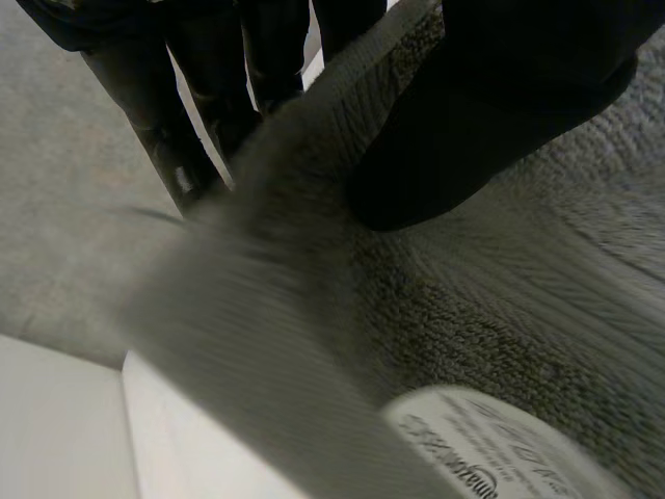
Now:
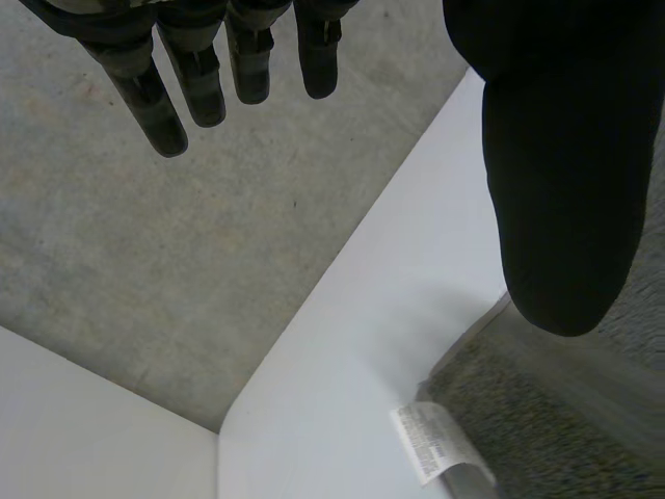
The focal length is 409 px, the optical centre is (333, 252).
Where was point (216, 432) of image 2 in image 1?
[119, 370]
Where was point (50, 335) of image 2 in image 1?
out of view
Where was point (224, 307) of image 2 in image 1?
[114, 244]
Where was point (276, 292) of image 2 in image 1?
[169, 227]
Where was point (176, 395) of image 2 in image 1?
[69, 338]
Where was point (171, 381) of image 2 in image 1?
[62, 324]
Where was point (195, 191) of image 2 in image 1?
[67, 121]
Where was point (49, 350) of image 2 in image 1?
out of view
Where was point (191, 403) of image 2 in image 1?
[87, 344]
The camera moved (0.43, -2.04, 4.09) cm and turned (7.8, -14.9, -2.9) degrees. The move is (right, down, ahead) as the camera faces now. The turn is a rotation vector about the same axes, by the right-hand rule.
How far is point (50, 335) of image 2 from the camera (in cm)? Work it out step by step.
Match in image 1: out of view, so can't triangulate
Estimated depth: about 55.2 cm
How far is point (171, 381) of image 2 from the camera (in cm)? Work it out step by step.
Match in image 1: (62, 324)
Lens distortion: small
Corrected for the turn = (62, 324) rotated by (-7.8, 14.9, 2.9) degrees = (186, 360)
Disparity in y = 360 - 381 = -21 px
Pixels from centre = 360 - 252 = 108 px
Depth = (focal length * move down - pixels from centre * move ahead) / disparity = (409 * (-2.04) - 108 * 4.09) / (-21) = (-834.36 - 441.72) / (-21) = -1276.08 / (-21) = 60.8 cm
